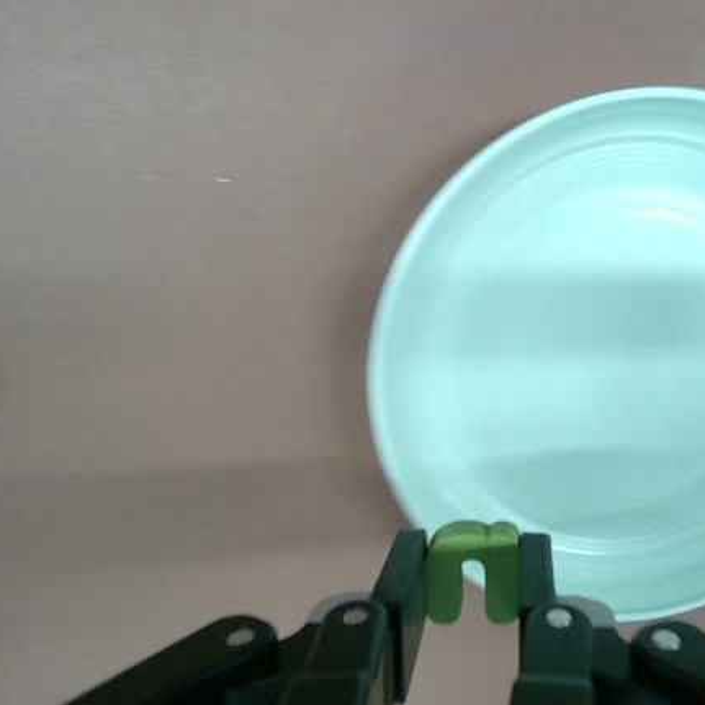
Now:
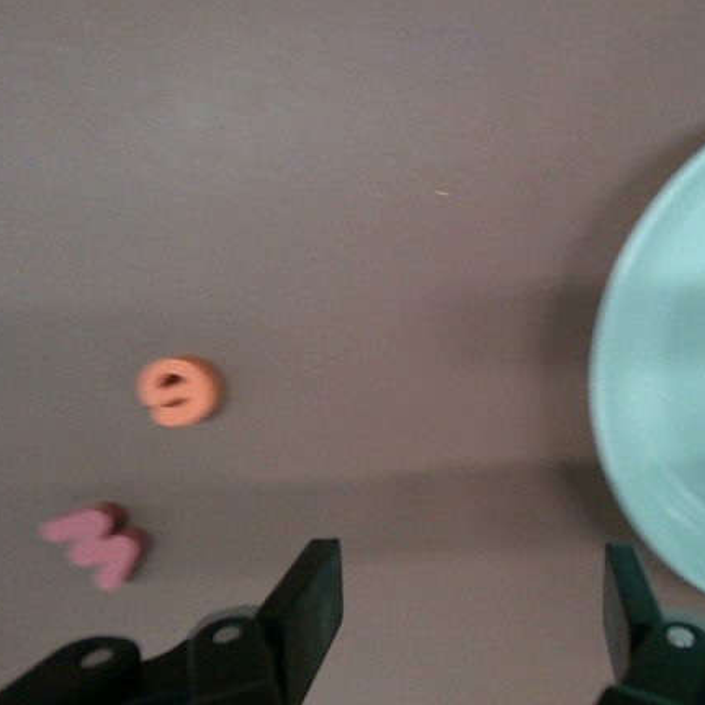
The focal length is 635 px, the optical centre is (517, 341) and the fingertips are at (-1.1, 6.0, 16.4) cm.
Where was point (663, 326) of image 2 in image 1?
[453, 323]
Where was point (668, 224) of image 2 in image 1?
[451, 221]
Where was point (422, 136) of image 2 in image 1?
[199, 117]
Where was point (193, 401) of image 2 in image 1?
out of view
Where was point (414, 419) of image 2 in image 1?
[196, 414]
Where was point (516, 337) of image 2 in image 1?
[304, 330]
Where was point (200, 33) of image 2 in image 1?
out of view
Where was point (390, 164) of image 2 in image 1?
[163, 145]
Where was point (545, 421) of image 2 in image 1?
[337, 417]
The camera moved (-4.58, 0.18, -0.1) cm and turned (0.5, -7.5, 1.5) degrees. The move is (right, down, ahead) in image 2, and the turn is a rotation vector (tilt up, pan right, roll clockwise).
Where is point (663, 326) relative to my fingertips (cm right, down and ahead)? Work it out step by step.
Match in image 1: (453, 323)
Lens distortion: small
Corrected for the turn = (453, 323) rotated by (-0.5, 7.5, -1.5) degrees = (536, 329)
Parallax in x = 536 - 663 = -127 px
Pixels from centre = 536 - 517 = 19 px
Depth = (focal length * move right - pixels from centre * move ahead) / parallax = (635 * (-4.58) - 19 * (-0.1)) / (-127) = (-2908.3 - (-1.9)) / (-127) = -2906.4 / (-127) = 22.9 cm
Right of the camera = (x - centre x) * depth / focal length = (663 - 517) * 22.9 / 635 = 5.3 cm
Down from the camera = (y - centre y) * depth / focal length = (326 - 341) * 22.9 / 635 = -0.5 cm
From the fingertips = (right, down, depth) - fingertips = (5.3, -0.5, 22.9) - (-1.1, 6.0, 16.4) = (6.4, -6.5, 6.5) cm
Between the fingers? no
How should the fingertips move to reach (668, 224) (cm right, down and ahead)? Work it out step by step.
Match in image 1: (451, 221)
Lens distortion: small
Corrected for the turn = (451, 221) rotated by (-0.5, 7.5, -1.5) degrees = (531, 228)
Parallax in x = 531 - 668 = -137 px
Pixels from centre = 531 - 517 = 14 px
Depth = (focal length * move right - pixels from centre * move ahead) / parallax = (635 * (-4.58) - 14 * (-0.1)) / (-137) = (-2908.3 - (-1.4)) / (-137) = -2906.9 / (-137) = 21.2 cm
Right of the camera = (x - centre x) * depth / focal length = (668 - 517) * 21.2 / 635 = 5.0 cm
Down from the camera = (y - centre y) * depth / focal length = (224 - 341) * 21.2 / 635 = -3.9 cm
From the fingertips = (right, down, depth) - fingertips = (5.0, -3.9, 21.2) - (-1.1, 6.0, 16.4) = (6.1, -9.9, 4.8) cm
Between the fingers? no
